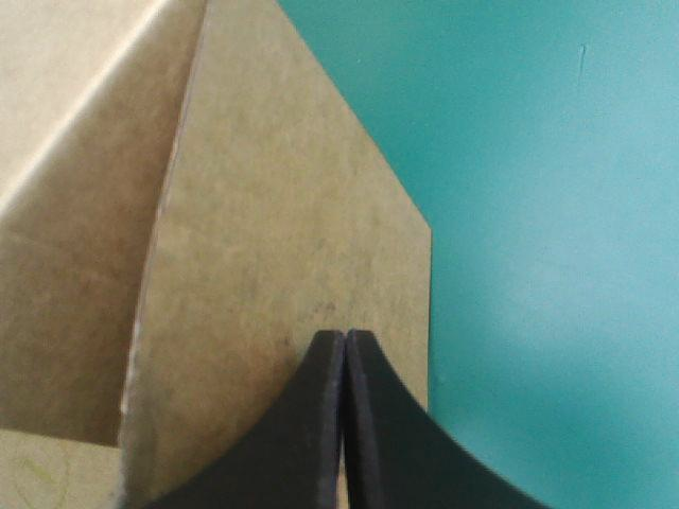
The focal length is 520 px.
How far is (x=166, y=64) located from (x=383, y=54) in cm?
21.5

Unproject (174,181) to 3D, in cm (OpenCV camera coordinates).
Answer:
(-2.8, -0.8, 9.1)

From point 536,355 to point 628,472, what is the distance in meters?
0.053

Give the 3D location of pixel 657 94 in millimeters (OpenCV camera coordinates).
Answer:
(140, -59, 233)

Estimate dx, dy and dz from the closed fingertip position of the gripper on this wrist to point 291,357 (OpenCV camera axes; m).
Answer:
(-0.012, -0.002, 0.000)

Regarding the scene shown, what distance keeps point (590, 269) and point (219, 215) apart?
183mm

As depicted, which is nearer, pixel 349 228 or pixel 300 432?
pixel 300 432

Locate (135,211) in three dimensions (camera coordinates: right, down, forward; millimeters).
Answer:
(-34, -3, 88)

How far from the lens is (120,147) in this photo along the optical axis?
8.7cm

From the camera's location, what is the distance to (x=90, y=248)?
0.082 m

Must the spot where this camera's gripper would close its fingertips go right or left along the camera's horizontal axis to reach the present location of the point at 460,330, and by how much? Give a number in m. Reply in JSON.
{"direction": "right", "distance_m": 0.055}

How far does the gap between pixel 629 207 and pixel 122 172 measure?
212 millimetres

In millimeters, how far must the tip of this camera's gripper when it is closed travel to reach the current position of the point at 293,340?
13

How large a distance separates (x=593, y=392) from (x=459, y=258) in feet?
0.256

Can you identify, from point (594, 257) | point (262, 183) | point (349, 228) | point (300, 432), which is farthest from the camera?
point (594, 257)

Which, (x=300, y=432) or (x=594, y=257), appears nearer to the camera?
(x=300, y=432)

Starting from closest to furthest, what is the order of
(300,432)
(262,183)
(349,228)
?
(300,432) < (262,183) < (349,228)

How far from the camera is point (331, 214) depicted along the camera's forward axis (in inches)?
5.84

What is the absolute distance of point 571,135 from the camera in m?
0.243

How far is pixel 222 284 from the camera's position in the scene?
0.101m

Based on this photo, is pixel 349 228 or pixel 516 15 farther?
pixel 516 15

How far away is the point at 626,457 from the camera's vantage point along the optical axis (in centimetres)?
20.6

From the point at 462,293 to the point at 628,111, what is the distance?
0.109 metres

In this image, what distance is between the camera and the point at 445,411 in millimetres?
236

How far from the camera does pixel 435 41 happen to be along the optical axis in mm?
281

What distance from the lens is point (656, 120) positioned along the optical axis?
230 millimetres

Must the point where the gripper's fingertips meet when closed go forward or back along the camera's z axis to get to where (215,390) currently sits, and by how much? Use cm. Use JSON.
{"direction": "back", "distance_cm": 2.5}
